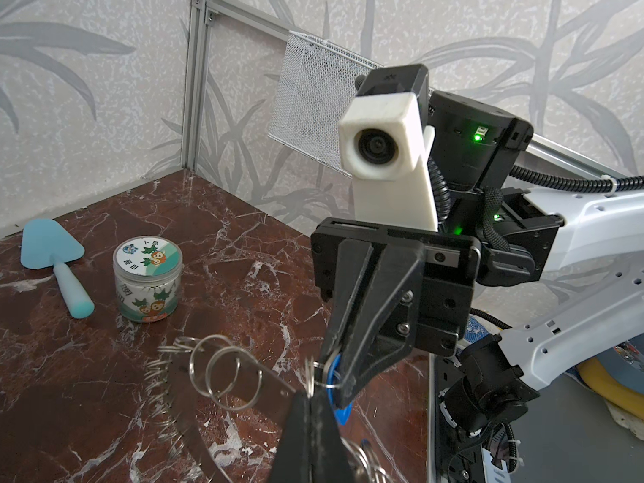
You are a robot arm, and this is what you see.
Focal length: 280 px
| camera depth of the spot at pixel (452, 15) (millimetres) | 514 |
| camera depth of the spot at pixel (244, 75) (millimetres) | 667 |
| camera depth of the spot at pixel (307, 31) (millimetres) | 591 |
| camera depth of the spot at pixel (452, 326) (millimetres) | 175 |
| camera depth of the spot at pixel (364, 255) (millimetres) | 163 |
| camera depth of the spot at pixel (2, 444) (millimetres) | 263 |
